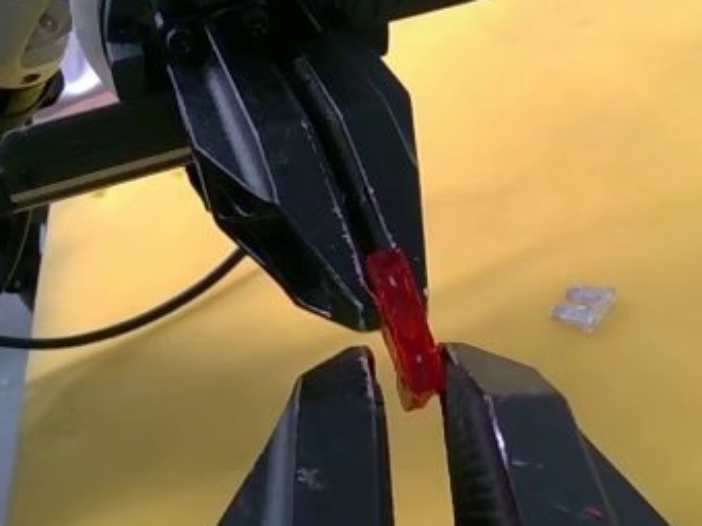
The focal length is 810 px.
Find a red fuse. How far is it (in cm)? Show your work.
Pixel: (401, 326)
Endpoints: (386, 250), (428, 398)
Size in the image = √((428 − 386)² + (398 − 250)²) = 154 px
Actual size ≈ 1.9 cm
Distance = focal length × actual size / size in the image = 810 × 1.9 / 154 = 10.0 cm
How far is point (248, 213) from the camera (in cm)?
12.8
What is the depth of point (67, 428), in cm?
35.7
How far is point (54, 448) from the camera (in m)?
0.350
